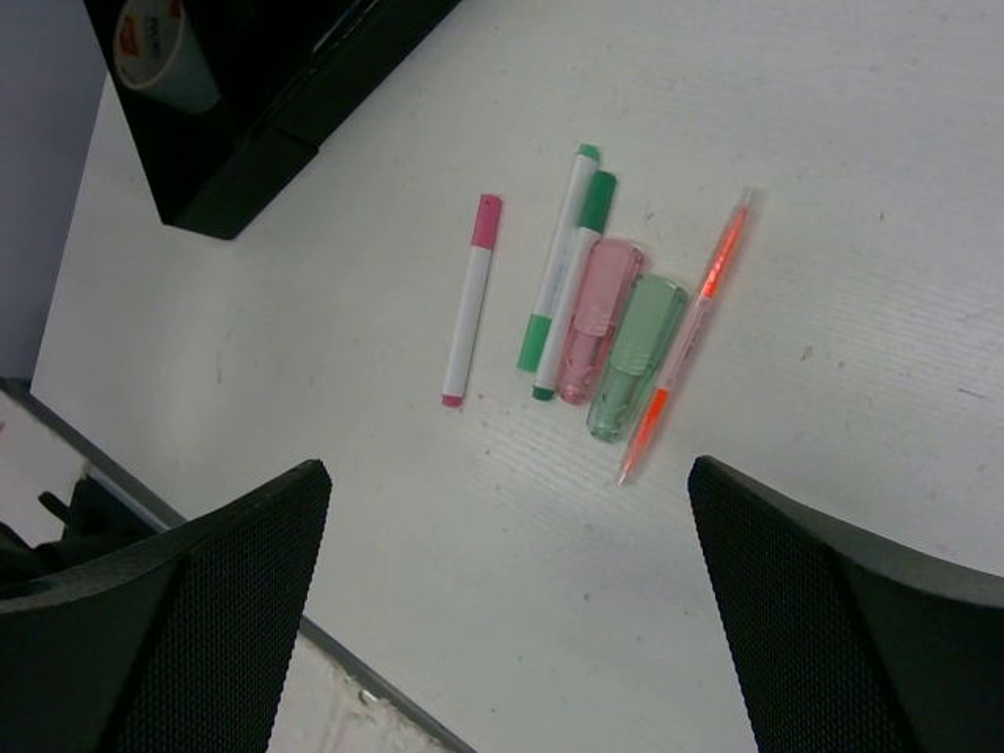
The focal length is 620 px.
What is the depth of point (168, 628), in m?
0.08
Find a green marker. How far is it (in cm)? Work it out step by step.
Location: (656, 305)
Opposite edges: (606, 442), (665, 280)
Span in pixels = √((665 − 606)² + (442 − 280)²) = 172 px
Actual span ≈ 8.5 cm
Depth = focal length × actual span / span in pixels = 620 × 8.5 / 172 = 30.6 cm
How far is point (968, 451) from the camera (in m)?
0.24
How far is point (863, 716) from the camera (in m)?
0.08
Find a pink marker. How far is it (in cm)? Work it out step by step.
Location: (487, 226)
Opposite edges: (450, 405), (492, 197)
Span in pixels = √((492 − 450)² + (405 − 197)²) = 212 px
Actual span ≈ 11.9 cm
Depth = focal length × actual span / span in pixels = 620 × 11.9 / 212 = 34.8 cm
